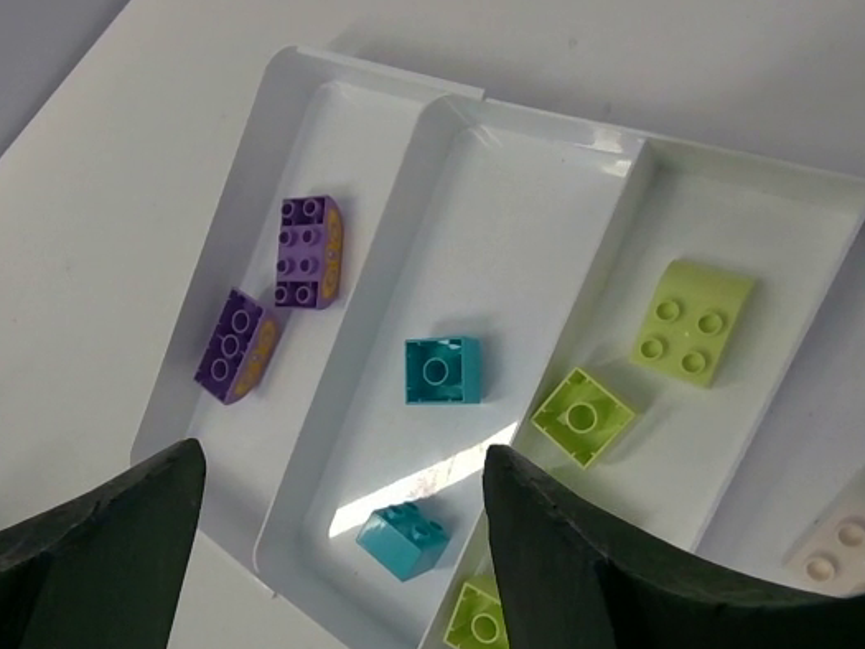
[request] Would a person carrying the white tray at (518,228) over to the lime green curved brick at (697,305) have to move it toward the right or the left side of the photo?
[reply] right
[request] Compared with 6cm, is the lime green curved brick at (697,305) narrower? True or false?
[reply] true
